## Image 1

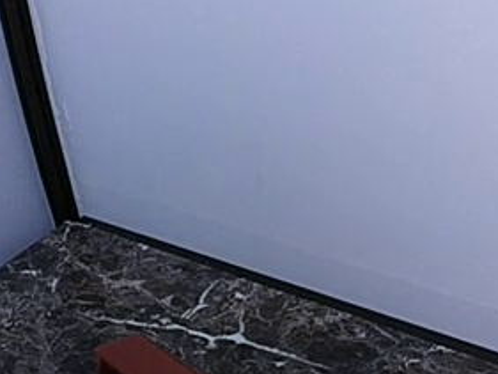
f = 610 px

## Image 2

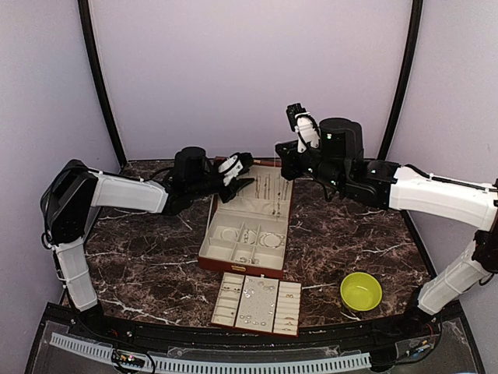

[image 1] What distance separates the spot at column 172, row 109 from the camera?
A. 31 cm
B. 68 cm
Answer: B
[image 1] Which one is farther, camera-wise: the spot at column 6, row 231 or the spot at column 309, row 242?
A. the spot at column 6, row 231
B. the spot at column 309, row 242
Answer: A
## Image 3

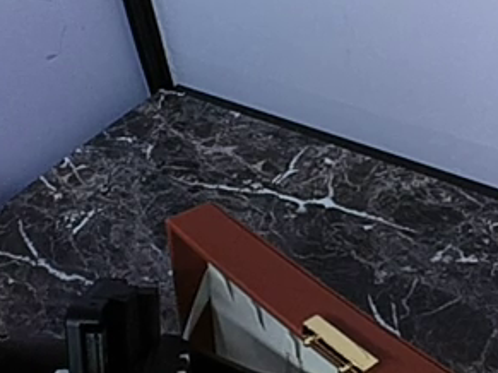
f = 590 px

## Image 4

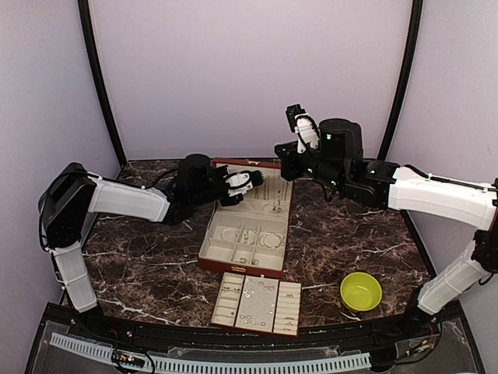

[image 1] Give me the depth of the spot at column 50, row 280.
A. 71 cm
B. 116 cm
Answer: A
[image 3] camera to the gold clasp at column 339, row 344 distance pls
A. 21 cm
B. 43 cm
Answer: A
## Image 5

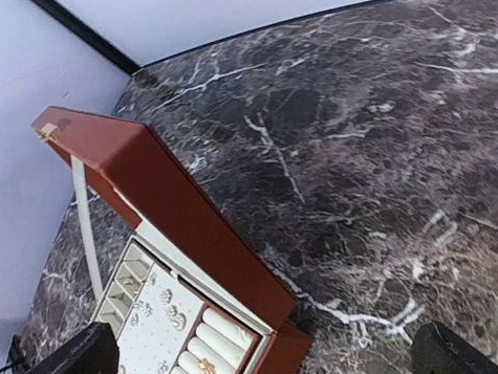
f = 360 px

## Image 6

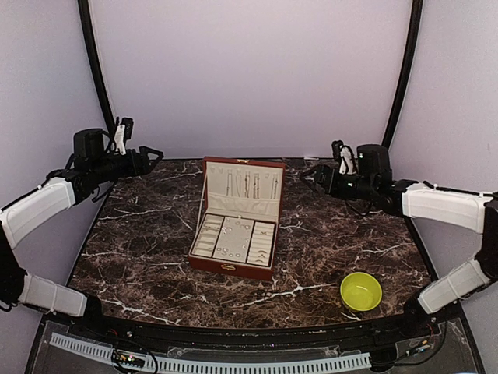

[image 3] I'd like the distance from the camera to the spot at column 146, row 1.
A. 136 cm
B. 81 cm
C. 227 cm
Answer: B
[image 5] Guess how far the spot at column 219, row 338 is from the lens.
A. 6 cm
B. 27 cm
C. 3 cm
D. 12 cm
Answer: B
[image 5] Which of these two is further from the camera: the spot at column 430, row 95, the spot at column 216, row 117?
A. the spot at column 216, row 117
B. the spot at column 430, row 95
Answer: A
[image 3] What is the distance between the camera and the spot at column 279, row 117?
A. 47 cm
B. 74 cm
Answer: B
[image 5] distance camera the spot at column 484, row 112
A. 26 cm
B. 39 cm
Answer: A
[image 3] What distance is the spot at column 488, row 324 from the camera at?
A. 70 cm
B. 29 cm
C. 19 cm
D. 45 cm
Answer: D
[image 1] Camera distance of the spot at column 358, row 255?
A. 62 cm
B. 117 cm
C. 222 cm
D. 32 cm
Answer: A
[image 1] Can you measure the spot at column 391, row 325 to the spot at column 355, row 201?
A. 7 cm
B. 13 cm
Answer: B
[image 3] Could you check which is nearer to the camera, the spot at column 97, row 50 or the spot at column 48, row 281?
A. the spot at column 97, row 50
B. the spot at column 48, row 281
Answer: B
